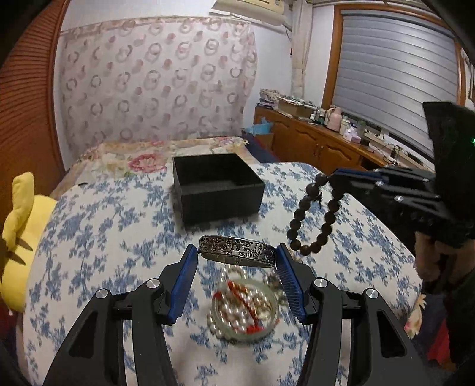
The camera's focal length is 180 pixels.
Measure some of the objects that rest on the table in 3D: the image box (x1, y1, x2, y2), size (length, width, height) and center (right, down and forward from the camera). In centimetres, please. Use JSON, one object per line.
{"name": "pearl necklace", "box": [207, 265, 279, 342], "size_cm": [7.9, 7.0, 2.7], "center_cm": [1.0, 11.3, 16.1]}

